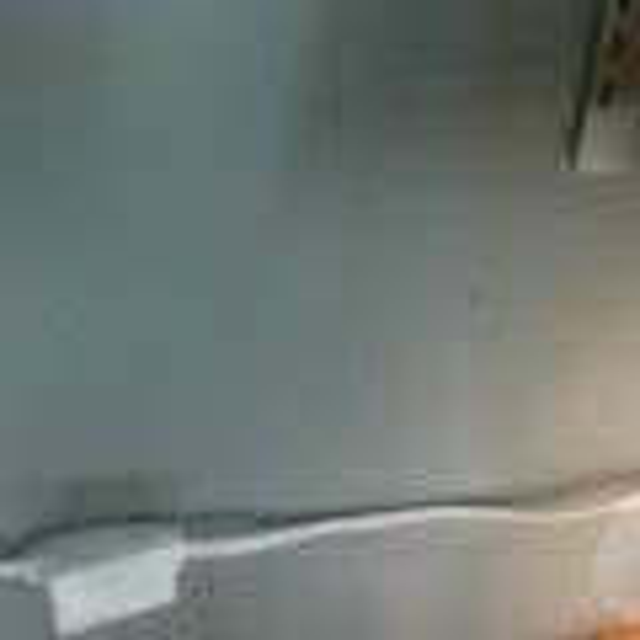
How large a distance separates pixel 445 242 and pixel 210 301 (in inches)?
3.43

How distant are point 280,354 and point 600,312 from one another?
0.431ft

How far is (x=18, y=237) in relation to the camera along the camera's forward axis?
0.254 metres

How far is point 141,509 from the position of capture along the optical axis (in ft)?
1.030

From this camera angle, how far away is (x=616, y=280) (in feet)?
1.056

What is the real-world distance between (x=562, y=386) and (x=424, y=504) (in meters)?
0.078

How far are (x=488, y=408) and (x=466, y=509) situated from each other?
0.171 feet

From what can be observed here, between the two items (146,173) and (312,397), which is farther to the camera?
(312,397)

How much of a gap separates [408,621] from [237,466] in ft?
0.416

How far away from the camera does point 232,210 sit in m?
0.267

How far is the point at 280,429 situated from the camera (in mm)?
314

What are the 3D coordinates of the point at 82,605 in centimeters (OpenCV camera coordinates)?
(-9.5, 9.4, 29.6)

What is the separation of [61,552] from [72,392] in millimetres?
63

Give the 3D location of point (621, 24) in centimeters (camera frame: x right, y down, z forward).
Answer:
(8.9, -10.4, 26.6)

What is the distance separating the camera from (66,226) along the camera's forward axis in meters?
0.256

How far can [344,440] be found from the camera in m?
0.324

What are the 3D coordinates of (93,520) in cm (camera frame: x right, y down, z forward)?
(-9.6, 6.7, 31.0)

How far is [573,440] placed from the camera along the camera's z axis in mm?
357

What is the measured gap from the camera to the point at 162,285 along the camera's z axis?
273mm

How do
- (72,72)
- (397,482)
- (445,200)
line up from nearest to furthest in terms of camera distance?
(72,72) < (445,200) < (397,482)

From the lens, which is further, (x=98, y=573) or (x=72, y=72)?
(x=98, y=573)

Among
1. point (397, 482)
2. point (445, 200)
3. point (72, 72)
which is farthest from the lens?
point (397, 482)

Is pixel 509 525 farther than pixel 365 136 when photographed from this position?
Yes
